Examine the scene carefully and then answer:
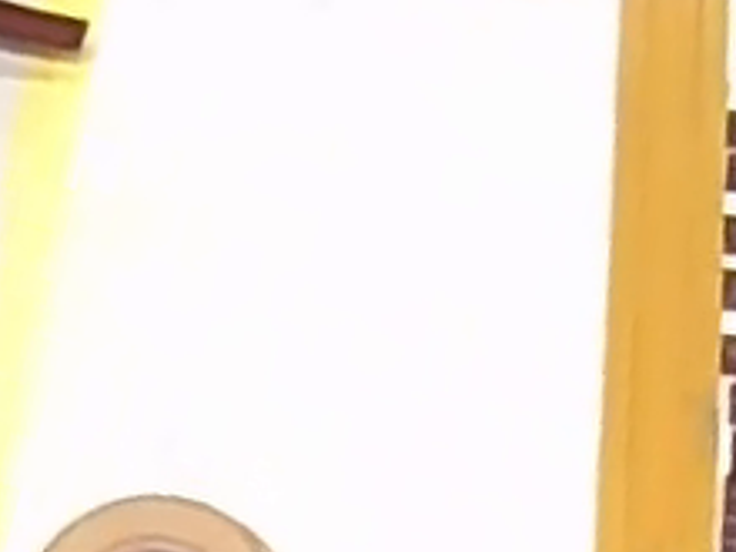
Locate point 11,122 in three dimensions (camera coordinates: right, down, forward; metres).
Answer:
(-0.133, -0.057, 0.710)

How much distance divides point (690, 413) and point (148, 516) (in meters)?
0.19

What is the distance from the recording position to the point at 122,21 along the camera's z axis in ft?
2.38

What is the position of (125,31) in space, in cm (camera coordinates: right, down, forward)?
(-9.2, -9.3, 72.3)

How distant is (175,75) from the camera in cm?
72.4

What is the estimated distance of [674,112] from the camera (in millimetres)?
698

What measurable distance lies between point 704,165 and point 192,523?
23.4 cm

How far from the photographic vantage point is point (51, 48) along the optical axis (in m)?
0.72

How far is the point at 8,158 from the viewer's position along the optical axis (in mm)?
707

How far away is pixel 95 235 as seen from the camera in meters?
0.70

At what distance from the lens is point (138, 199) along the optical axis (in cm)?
71.1

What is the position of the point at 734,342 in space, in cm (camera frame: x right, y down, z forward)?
(13.2, 2.4, 66.9)

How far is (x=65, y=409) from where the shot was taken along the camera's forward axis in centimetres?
67.6

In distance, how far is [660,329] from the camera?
66.7cm
